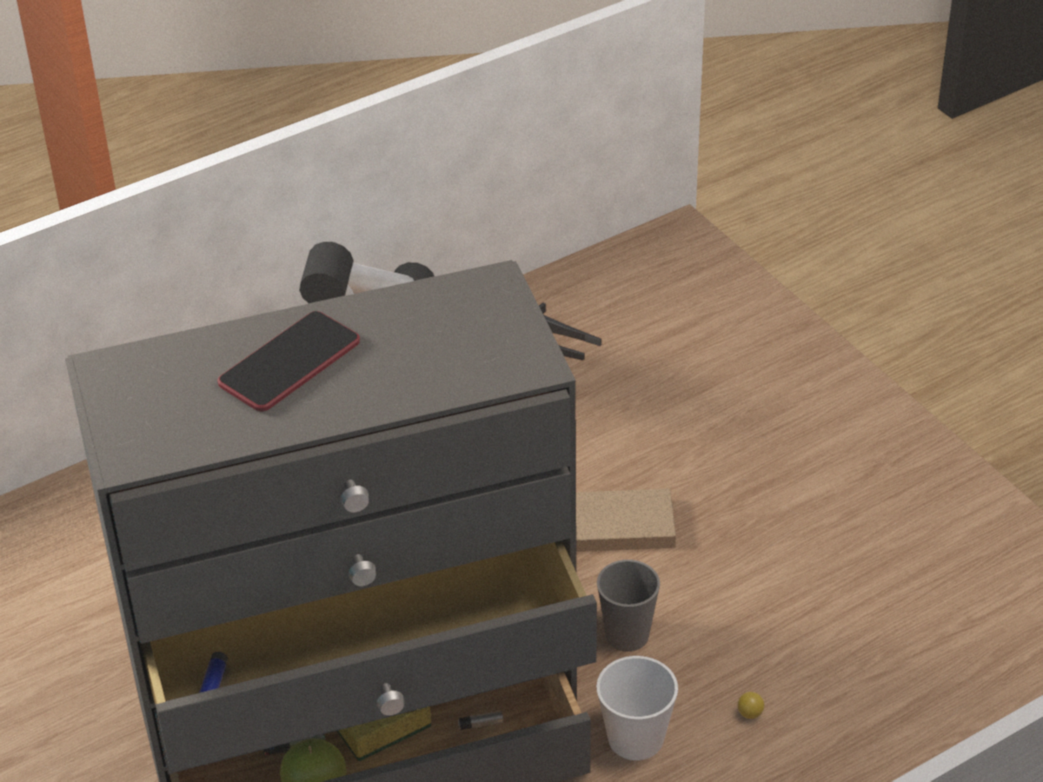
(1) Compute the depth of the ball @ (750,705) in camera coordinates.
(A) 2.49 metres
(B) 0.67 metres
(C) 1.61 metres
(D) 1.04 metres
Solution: A
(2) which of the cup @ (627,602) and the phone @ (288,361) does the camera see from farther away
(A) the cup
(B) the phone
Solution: A
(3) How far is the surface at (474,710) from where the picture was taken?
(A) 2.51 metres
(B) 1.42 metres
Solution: A
